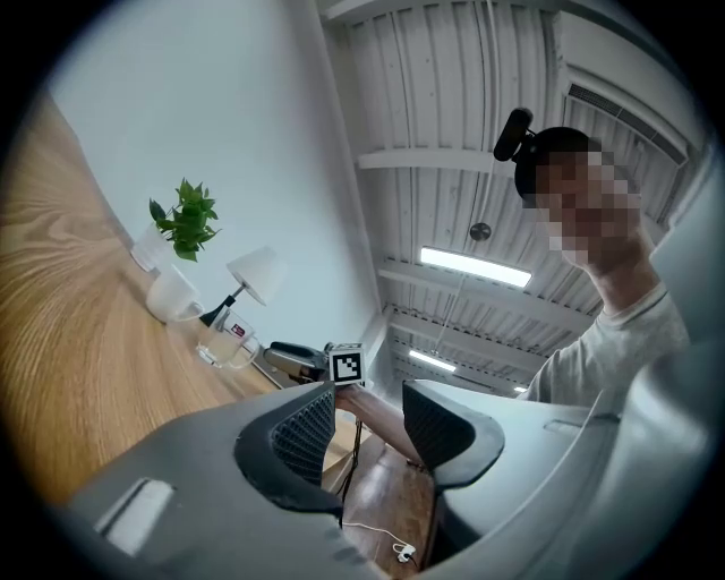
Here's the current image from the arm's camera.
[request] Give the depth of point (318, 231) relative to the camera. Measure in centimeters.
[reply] The camera is 172.3 cm from point (318, 231).
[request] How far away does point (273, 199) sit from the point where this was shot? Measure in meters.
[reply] It's about 1.194 m away.
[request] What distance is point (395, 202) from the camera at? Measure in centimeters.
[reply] Close to 204.8 cm.
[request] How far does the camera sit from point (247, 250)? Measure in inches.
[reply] That's 45.0 in.
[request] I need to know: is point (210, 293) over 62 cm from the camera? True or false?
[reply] true
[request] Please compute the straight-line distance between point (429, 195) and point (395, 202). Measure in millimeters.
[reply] Looks like 452 mm.
